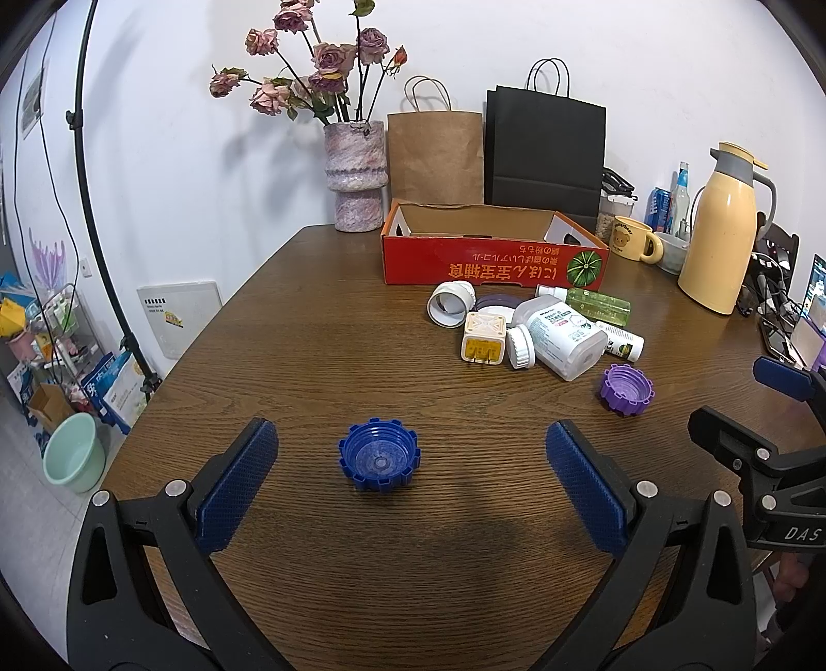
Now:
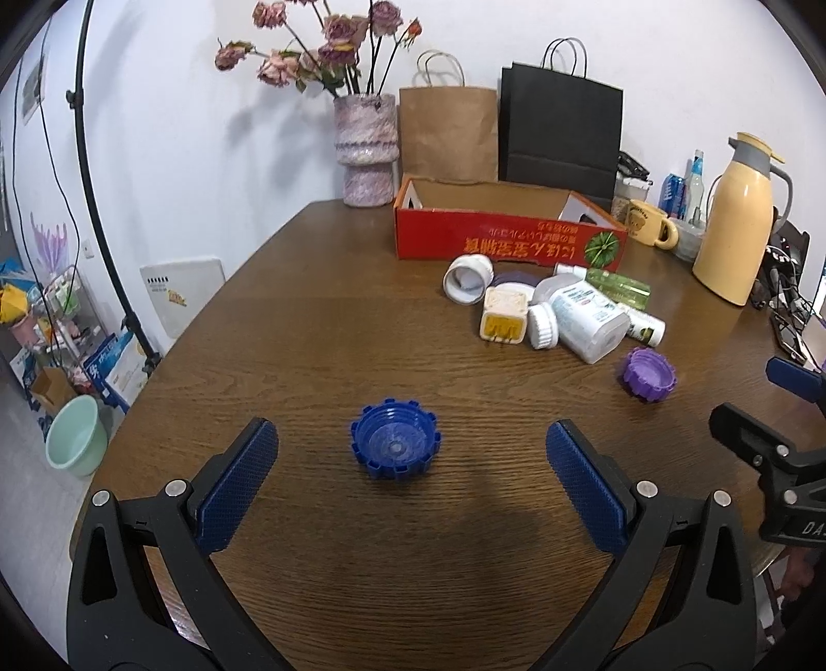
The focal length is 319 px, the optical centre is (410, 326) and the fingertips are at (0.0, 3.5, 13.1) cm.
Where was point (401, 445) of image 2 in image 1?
[385, 460]
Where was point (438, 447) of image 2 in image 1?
[418, 462]
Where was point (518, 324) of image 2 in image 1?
[496, 347]
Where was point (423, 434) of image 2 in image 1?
[405, 450]
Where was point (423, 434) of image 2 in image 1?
[405, 451]
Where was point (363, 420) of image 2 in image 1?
[350, 438]
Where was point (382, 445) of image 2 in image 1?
[368, 461]
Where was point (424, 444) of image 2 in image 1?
[406, 459]
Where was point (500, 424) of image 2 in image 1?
[479, 440]
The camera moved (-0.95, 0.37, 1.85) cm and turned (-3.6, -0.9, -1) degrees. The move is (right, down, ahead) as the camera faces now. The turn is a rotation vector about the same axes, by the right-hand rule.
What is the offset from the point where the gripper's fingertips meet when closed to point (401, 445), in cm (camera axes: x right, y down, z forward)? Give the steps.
In image 1: (385, 460)
Lens distortion: too large to triangulate
Depth by eye ≈ 18.5 cm
Right of the camera ≈ -0.6 cm
Down from the camera ≈ 7.2 cm
From the fingertips = (right, down, depth) - fingertips = (-0.6, 7.2, 18.5) - (0.0, 3.5, 13.1) = (-0.6, 3.7, 5.4) cm
Between the fingers? no
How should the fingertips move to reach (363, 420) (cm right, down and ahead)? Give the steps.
In image 1: (350, 438)
Lens distortion: small
Corrected for the turn = (350, 438) rotated by (3.6, 0.9, 1) degrees = (355, 415)
Disparity in x = 355 - 363 = -8 px, too small to triangulate
Depth by eye ≈ 18.9 cm
Right of the camera ≈ -2.9 cm
Down from the camera ≈ 5.8 cm
From the fingertips = (right, down, depth) - fingertips = (-2.9, 5.8, 18.9) - (0.0, 3.5, 13.1) = (-2.9, 2.3, 5.8) cm
Between the fingers? no
